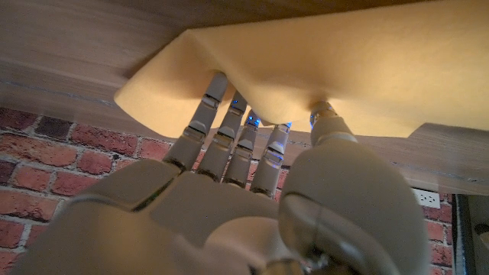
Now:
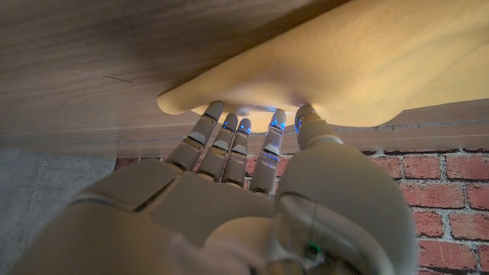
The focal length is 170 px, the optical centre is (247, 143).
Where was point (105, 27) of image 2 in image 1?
out of view
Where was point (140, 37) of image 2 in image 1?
out of view
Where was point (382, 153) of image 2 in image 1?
hidden
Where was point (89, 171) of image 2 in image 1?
out of view
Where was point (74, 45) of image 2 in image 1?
out of view
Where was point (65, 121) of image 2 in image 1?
out of view
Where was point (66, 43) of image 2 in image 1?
out of view
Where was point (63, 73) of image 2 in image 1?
out of view
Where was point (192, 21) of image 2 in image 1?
out of view
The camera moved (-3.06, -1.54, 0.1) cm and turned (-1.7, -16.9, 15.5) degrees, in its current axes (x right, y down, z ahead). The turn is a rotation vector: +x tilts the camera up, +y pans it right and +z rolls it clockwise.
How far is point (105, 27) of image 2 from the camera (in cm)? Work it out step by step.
Same point in image 1: out of view, so can't triangulate
Depth by eye ~ 8.0 cm
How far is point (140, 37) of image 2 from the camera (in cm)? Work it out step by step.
Same point in image 1: out of view, so can't triangulate
Depth by eye ~ 8.6 cm
